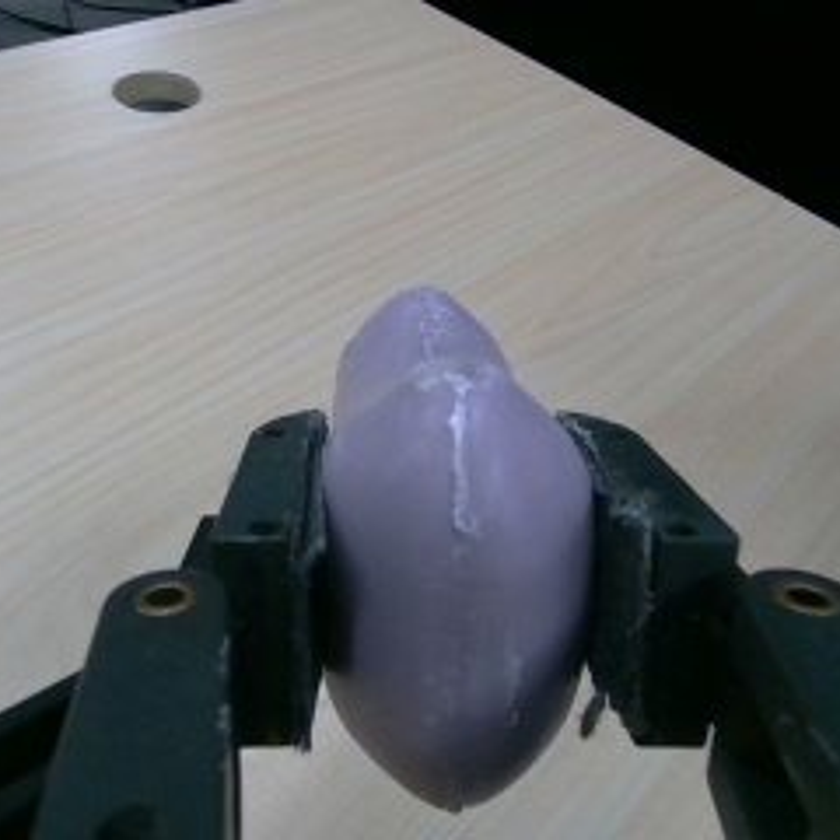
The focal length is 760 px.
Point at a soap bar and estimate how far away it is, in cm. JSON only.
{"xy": [453, 579], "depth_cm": 7.1}
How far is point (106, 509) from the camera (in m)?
0.255
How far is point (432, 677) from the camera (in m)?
0.073
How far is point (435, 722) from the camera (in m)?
0.074
